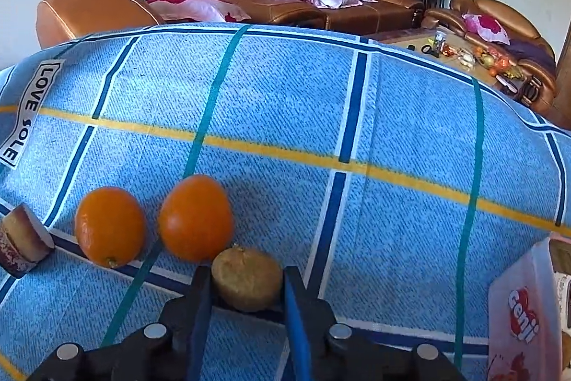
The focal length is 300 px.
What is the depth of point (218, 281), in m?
0.109
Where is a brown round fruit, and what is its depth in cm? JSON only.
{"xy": [247, 276], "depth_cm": 10.7}
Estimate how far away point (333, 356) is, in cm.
6.8
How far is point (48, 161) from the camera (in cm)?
16.7
